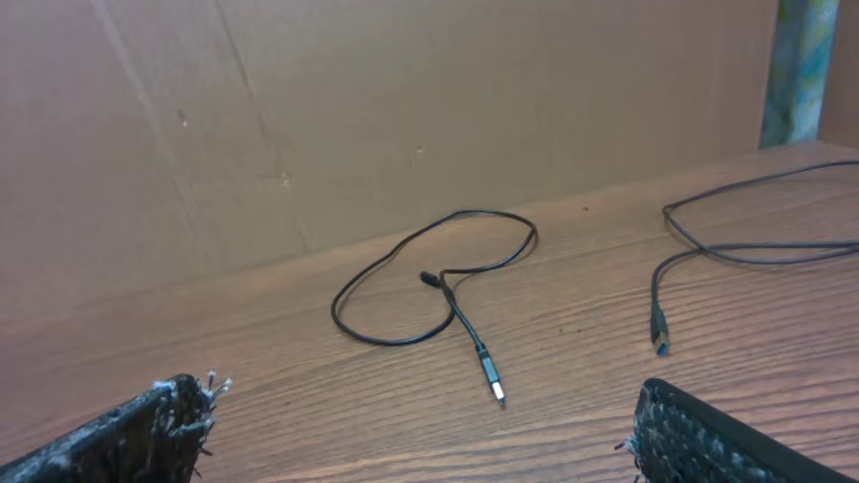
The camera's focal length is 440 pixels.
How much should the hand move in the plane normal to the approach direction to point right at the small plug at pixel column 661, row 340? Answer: Shift 18.0 centimetres to the right and 13.9 centimetres down.
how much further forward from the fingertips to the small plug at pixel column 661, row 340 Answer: 20.1 centimetres more.
